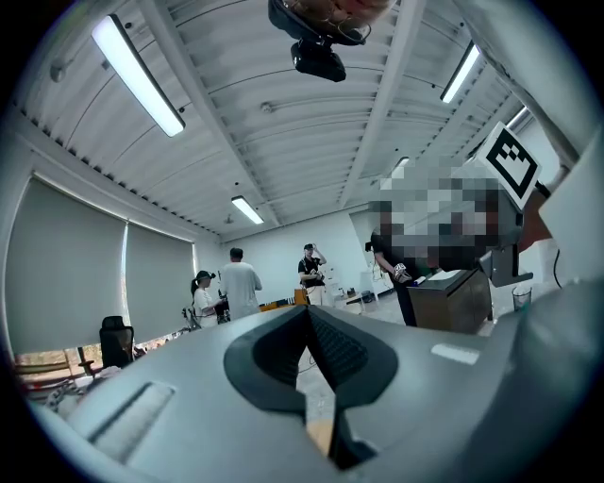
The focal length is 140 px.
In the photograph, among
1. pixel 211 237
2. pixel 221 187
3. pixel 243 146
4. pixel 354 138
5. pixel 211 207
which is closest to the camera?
pixel 243 146

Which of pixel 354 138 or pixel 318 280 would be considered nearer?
pixel 354 138

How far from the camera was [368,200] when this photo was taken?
3986 mm

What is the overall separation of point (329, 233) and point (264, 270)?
2.115 metres

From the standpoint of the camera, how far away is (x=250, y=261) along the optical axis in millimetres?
3888

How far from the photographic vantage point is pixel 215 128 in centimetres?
102.8

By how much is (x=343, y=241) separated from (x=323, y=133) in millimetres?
2891

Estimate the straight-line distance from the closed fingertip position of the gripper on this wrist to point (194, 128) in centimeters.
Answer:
196.0

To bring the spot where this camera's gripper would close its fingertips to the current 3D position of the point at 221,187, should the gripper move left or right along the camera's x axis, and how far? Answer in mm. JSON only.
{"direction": "left", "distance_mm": 1393}

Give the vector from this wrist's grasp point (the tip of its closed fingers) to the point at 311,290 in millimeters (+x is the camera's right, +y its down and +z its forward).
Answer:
(127, 836, 2239)

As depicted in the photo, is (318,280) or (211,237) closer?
(318,280)

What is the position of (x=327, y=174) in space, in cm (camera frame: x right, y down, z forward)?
(44.2, -124.3, 258.5)

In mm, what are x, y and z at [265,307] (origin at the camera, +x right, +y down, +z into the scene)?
(-995, 1789, 3410)

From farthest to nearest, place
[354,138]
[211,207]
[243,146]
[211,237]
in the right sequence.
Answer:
1. [211,237]
2. [211,207]
3. [354,138]
4. [243,146]

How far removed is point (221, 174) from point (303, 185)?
1.525m

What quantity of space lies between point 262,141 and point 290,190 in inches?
50.28

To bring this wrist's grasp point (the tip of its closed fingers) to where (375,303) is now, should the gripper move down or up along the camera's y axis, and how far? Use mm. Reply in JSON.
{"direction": "down", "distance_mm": 1513}

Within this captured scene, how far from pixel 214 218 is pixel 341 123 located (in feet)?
10.184

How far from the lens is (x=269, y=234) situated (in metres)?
4.077

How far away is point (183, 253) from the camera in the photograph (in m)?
2.613

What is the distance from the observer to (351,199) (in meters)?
4.004

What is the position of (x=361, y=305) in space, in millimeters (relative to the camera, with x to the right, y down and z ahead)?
(1408, 1632, 3133)

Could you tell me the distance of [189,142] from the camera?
119.3cm

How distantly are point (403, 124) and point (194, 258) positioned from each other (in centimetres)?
496.5

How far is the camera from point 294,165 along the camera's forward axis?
2.155 m

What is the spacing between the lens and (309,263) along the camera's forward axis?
2.519 meters

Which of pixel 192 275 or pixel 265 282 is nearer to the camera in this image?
pixel 192 275
